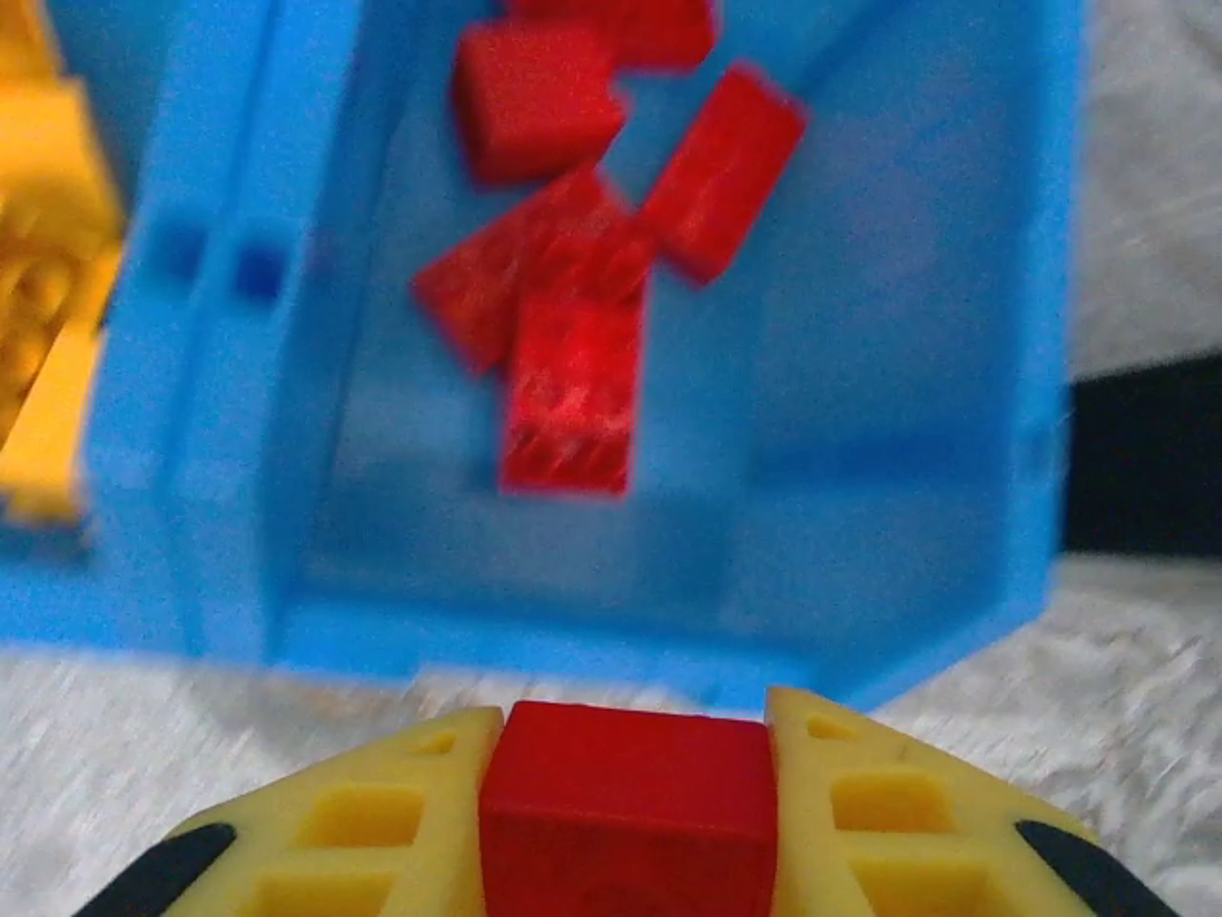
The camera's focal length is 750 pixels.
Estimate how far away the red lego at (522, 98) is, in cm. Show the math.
Actual size ≈ 4.3 cm
Edge pixels: (456, 107), (610, 88)
Size in the image = √((610 - 456)² + (107 - 88)²) = 155 px
Distance from the camera = focal length · actual size / size in the image = 750 · 4.3 / 155 = 20.8 cm
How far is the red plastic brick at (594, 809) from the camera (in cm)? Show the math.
Actual size ≈ 2.7 cm
Edge pixels: (480, 809), (776, 809)
Size in the image = 776 - 480 = 296 px
Distance from the camera = focal length · actual size / size in the image = 750 · 2.7 / 296 = 6.8 cm
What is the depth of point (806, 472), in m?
0.209
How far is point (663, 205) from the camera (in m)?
0.227
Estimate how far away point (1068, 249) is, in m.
0.151
